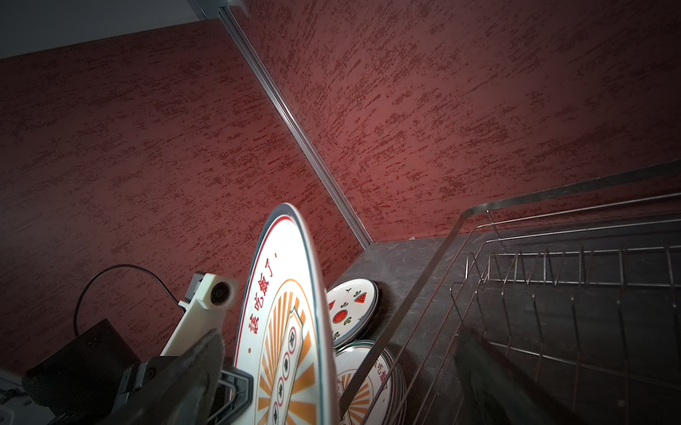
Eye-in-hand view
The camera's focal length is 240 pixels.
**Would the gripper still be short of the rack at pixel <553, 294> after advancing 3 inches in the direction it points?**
Yes

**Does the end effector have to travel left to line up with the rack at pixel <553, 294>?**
No

